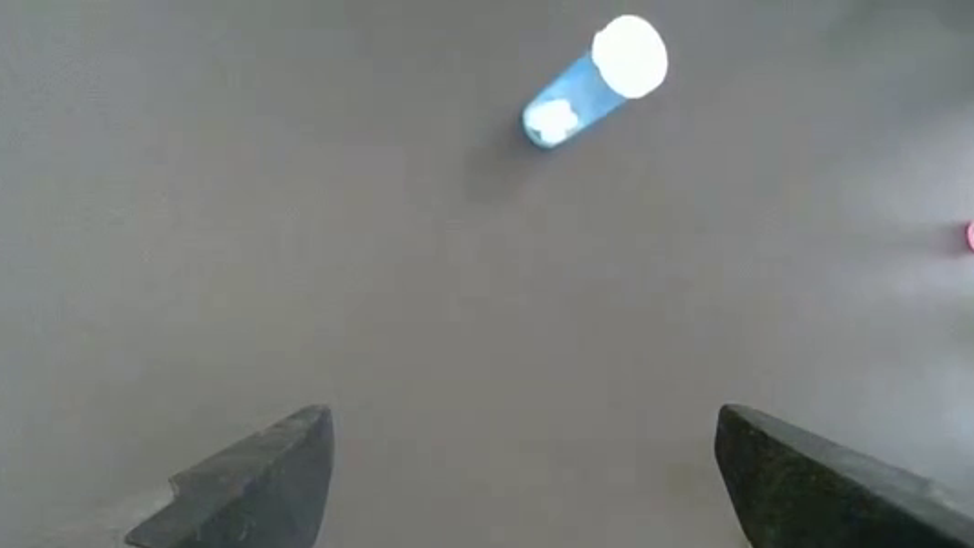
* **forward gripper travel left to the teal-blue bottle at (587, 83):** 136mm
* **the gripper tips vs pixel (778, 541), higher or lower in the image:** higher
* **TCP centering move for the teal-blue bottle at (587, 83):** right: 34mm, up: 68mm
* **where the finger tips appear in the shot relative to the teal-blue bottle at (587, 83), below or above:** below
